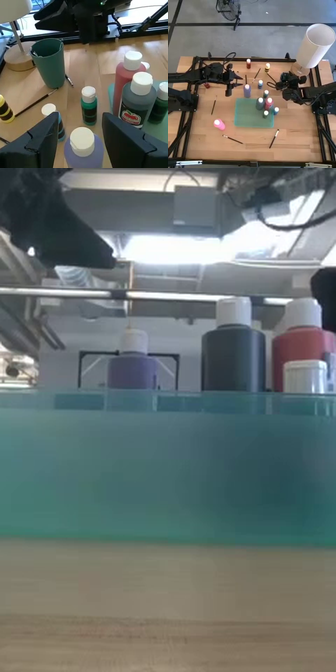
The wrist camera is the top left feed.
Can you tell me whether the cup at [49, 62] or the bottle at [82, 148] is closer to the camera? Answer in a sentence. The bottle is in front.
Is the cup at [49, 62]'s width under 3.1 cm? no
Roughly how long would you say the cup at [49, 62] is? Tell me briefly. Maybe 13.3 cm.
